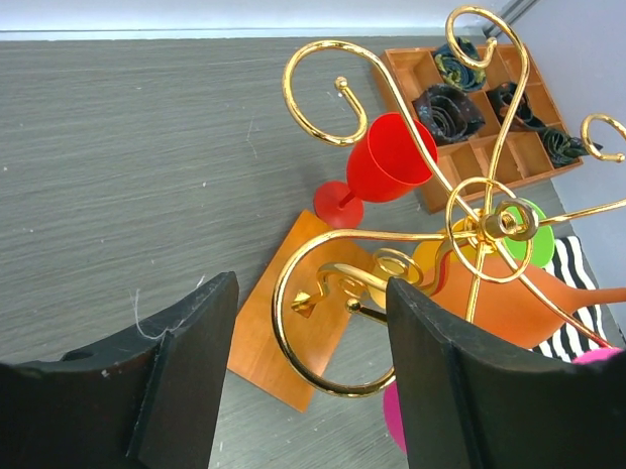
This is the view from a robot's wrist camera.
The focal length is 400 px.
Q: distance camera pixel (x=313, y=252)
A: 49.6 cm
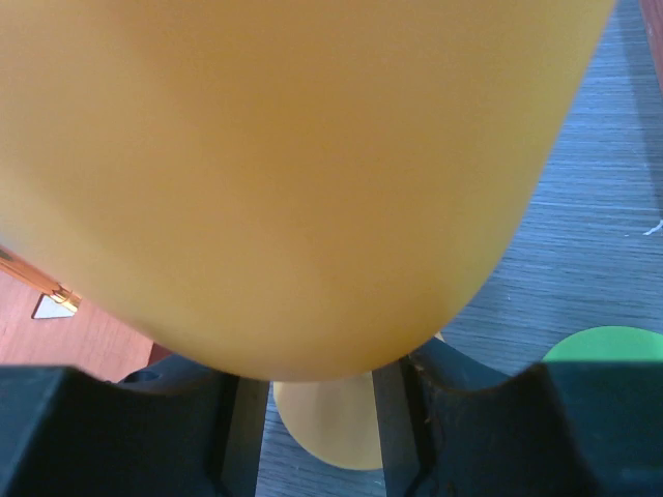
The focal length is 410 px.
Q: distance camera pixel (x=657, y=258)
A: 17.4 cm
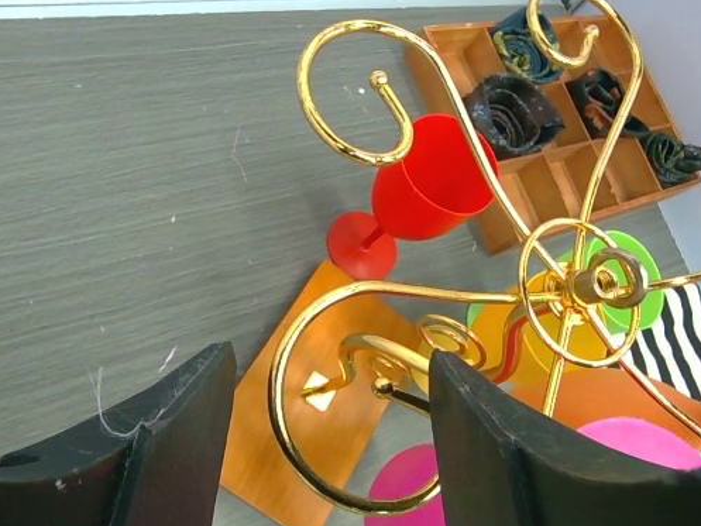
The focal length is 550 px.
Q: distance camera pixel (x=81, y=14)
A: 51.2 cm
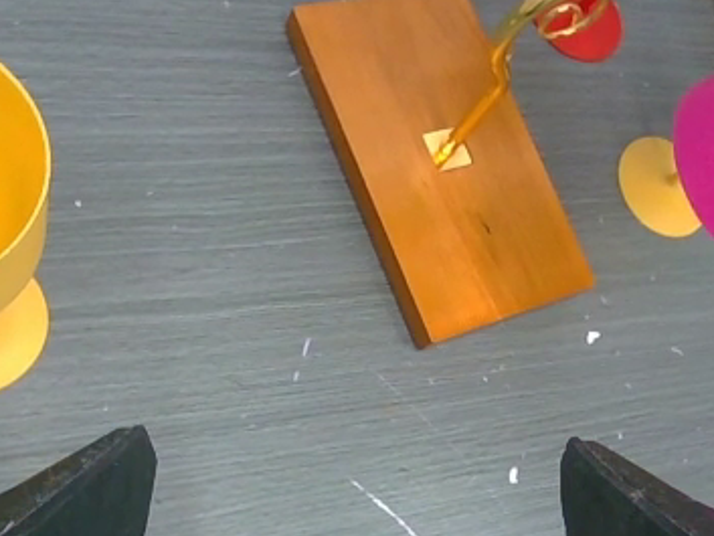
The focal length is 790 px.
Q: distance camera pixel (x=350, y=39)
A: 47.9 cm
